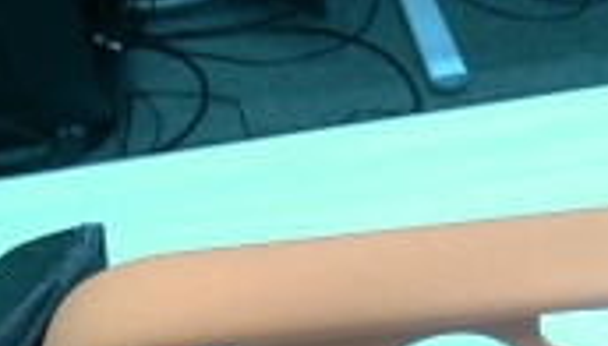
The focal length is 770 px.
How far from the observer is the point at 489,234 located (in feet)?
0.233

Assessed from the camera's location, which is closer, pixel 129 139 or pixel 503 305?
pixel 503 305

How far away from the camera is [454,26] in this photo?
1551mm

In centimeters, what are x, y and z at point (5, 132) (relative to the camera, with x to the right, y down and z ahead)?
(-49.0, -6.5, 129.2)

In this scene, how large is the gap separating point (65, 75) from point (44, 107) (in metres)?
0.068

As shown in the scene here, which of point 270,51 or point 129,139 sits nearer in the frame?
point 129,139

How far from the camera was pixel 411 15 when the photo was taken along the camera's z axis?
1.533 metres

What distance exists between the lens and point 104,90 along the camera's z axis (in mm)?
1324

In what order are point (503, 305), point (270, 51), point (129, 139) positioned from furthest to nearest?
1. point (270, 51)
2. point (129, 139)
3. point (503, 305)

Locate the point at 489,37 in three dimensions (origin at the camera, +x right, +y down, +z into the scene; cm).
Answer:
(36.7, -26.7, 151.8)

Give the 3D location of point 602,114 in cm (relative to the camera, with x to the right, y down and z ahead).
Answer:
(14.6, -2.8, 37.0)

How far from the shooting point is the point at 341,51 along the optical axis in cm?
153.1

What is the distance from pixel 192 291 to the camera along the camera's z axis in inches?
2.82

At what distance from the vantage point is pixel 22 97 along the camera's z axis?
1267 millimetres

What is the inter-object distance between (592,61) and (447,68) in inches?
11.10

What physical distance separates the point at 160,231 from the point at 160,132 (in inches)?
43.14

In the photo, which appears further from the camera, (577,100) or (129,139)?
(129,139)

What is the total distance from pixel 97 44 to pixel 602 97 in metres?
1.082

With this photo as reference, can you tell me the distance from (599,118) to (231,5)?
1.374 metres

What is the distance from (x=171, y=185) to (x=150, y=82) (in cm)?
119.3

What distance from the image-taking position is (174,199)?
0.356 meters

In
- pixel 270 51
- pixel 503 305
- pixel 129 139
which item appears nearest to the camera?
pixel 503 305

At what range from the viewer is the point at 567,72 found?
1424 mm
